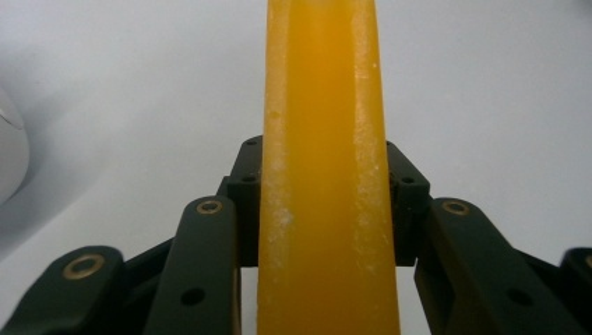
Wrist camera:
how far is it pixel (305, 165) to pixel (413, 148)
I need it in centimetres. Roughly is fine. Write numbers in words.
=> sixteen centimetres
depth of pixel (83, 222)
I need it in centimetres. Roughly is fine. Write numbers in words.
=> eighteen centimetres
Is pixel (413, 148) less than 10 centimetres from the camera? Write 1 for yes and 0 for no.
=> 0
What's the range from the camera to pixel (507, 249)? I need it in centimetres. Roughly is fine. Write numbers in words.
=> six centimetres
